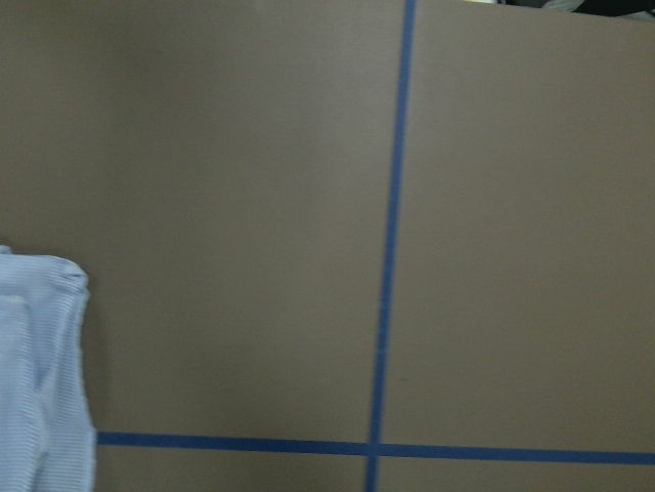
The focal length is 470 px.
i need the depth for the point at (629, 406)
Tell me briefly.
The distance from the camera to the point at (629, 406) is 407 mm.

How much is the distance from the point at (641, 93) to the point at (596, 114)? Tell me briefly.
As the crow flies, the point at (641, 93) to the point at (596, 114) is 52 mm.

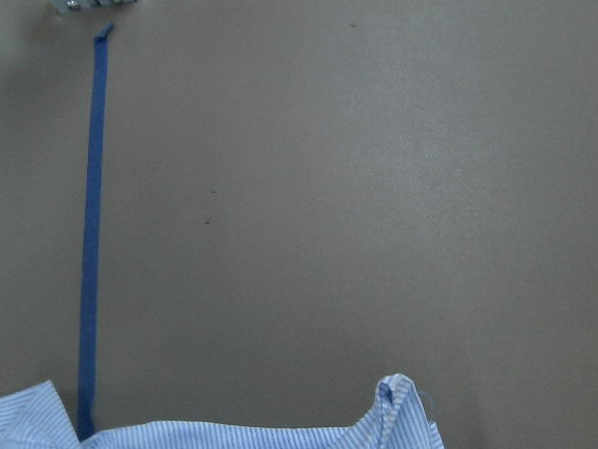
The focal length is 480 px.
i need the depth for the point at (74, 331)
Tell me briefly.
The distance from the camera to the point at (74, 331) is 280 mm.

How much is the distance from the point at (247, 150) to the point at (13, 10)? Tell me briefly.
As the crow flies, the point at (247, 150) to the point at (13, 10) is 234 mm.

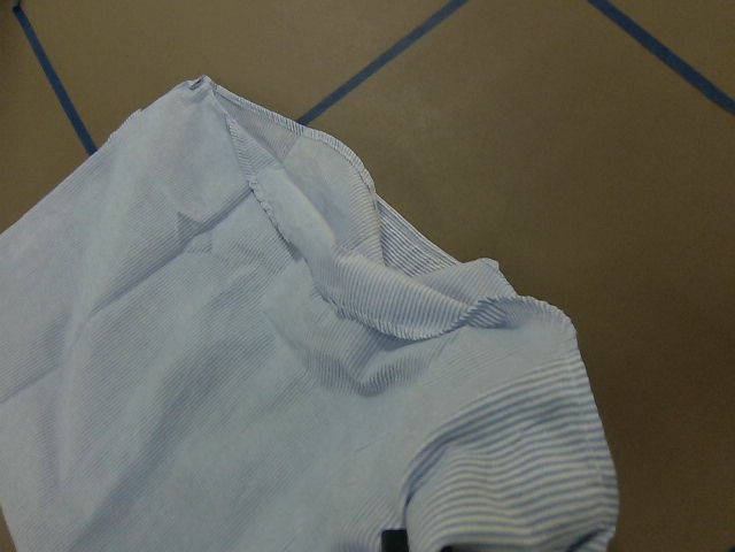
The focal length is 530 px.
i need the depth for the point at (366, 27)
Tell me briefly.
The distance from the camera to the point at (366, 27) is 441 mm.

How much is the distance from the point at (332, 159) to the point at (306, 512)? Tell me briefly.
As the crow flies, the point at (332, 159) to the point at (306, 512) is 244 mm.

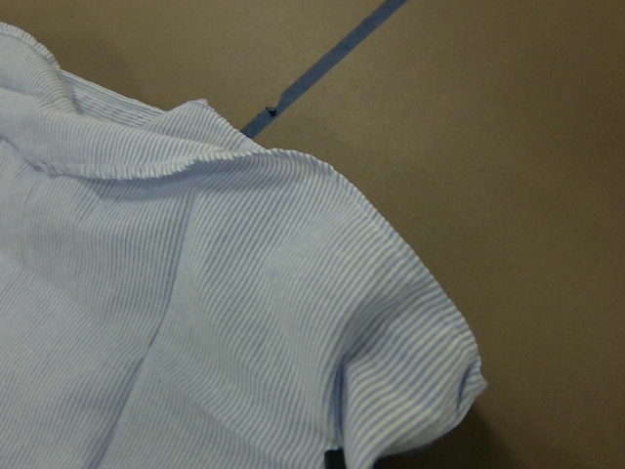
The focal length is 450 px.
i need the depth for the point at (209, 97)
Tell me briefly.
The distance from the camera to the point at (209, 97) is 277 mm.

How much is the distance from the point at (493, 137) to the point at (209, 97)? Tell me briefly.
As the crow flies, the point at (493, 137) to the point at (209, 97) is 166 mm.

